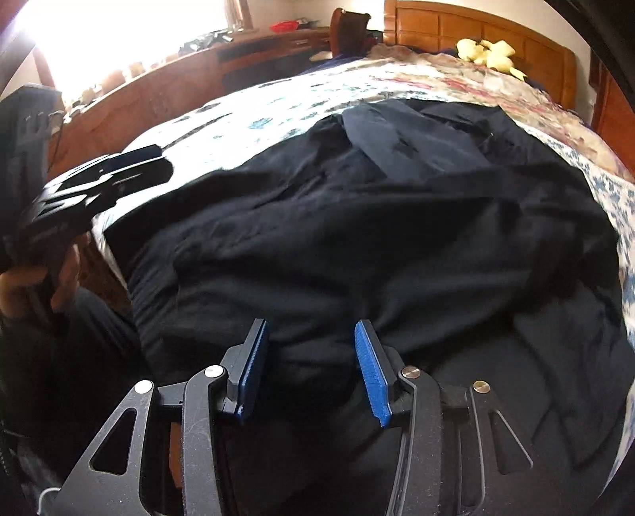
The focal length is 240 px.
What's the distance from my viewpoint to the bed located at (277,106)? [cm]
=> 46.2cm
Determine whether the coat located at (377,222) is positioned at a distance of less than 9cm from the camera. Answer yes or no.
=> no
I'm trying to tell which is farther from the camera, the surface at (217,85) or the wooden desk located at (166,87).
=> the surface at (217,85)
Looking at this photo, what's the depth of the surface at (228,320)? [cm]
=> 13.3cm
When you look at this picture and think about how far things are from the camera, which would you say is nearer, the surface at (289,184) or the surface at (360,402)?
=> the surface at (360,402)
